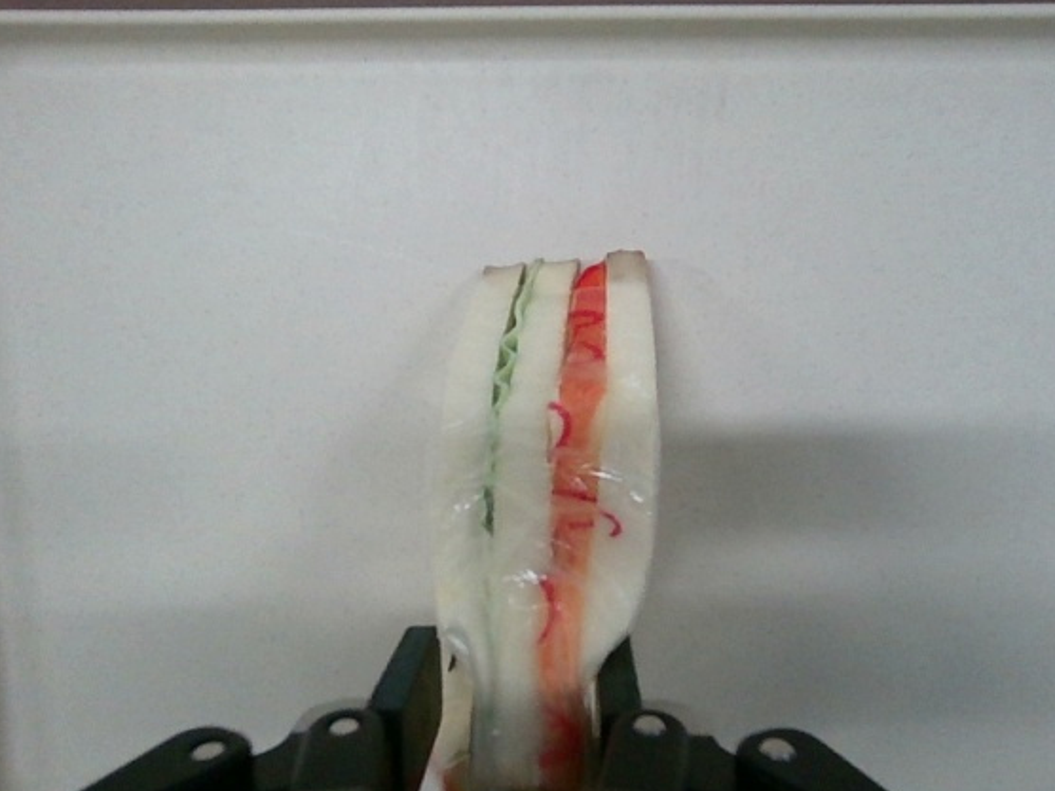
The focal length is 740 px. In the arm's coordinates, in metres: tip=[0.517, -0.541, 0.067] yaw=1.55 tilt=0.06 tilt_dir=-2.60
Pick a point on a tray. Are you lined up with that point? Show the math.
Tray: at (900, 211)
Going straight down, the gripper lands at: (519, 664)
Offset right in the picture ≈ 0.104 m
Offset up in the picture ≈ 0.107 m
Picture right, in the arm's axes = (cos(yaw), sin(yaw)) = (cos(1.55), sin(1.55)) = (0.021, 1.000)
Picture up, in the arm's axes = (-sin(yaw), cos(yaw)) = (-1.000, 0.021)
Move = offset right · picture right + offset up · picture up = 0.104 · (0.021, 1.000) + 0.107 · (-1.000, 0.021) = (-0.105, 0.106) m
New position = tip + move = (0.517, -0.541) + (-0.105, 0.106) = (0.412, -0.435) m
Distance to move = √((-0.105)² + 0.106²) = 0.149 m
Lined up (within 0.02 m)? 0.149 ≥ 0.02, so no
